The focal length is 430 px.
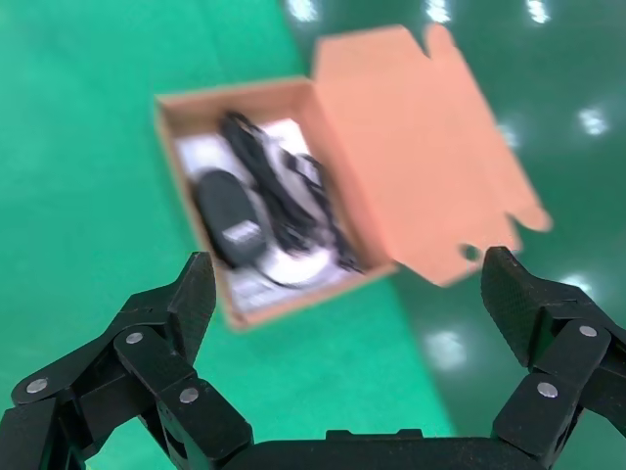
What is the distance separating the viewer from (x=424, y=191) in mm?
490

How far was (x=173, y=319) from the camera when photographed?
11.2cm

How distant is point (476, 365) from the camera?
515 millimetres

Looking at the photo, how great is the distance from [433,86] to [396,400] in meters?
0.38

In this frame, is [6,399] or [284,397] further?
[284,397]

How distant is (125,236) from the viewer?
0.42 m

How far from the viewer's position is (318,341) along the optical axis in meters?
0.46

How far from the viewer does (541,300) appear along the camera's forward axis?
11.3 centimetres

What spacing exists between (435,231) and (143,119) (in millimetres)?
347

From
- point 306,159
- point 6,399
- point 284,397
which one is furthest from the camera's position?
point 306,159

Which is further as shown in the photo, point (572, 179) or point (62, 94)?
point (572, 179)

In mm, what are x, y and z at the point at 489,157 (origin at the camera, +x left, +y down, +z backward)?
(-221, -97, -529)

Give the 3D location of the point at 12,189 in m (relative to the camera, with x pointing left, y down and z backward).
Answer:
(0.280, -0.042, -0.399)

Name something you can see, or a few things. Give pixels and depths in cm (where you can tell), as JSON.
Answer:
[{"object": "mouse", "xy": [231, 221], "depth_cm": 44.2}, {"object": "cable", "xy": [270, 190]}]

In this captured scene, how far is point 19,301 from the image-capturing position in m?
0.37

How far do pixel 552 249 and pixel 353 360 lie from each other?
315 mm

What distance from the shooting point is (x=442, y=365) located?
499mm

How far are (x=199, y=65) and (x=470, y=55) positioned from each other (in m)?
0.42
